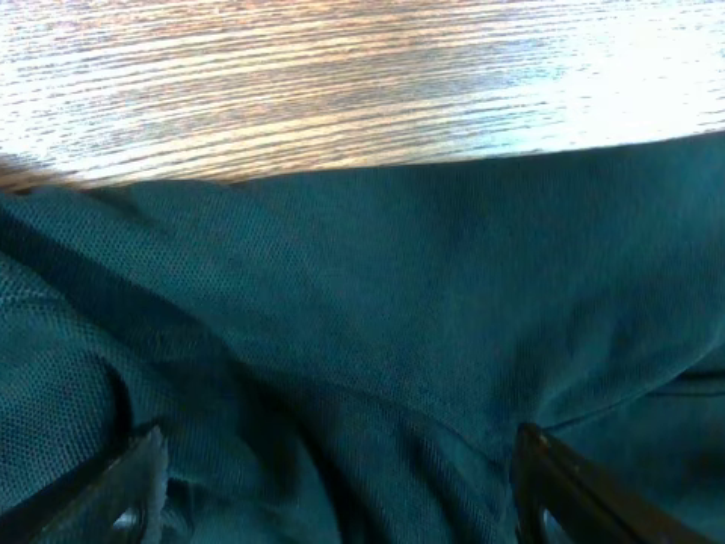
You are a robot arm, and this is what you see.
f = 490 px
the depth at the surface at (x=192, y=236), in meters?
The surface at (x=192, y=236) sits about 0.124 meters away.
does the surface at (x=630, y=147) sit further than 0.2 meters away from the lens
no
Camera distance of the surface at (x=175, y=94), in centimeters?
12.8 centimeters or so.
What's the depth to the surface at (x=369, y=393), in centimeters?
Estimated at 14.6 centimeters.
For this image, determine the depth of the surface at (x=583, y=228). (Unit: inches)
Depth: 6.6 inches.
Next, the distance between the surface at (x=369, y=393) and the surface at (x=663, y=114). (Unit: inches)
5.5 inches
